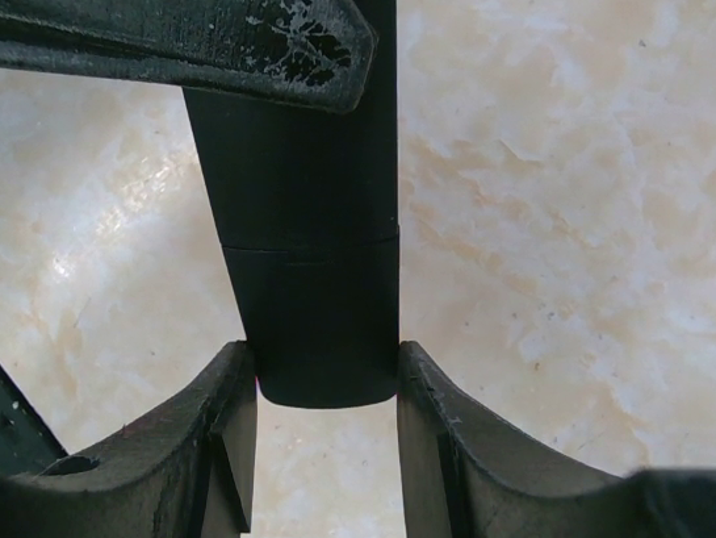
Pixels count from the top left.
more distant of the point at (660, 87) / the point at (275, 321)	the point at (660, 87)
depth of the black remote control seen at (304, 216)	11.6 cm
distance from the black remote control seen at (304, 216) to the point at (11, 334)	29.3 cm
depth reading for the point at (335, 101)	8.8 cm
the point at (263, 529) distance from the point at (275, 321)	23.1 cm
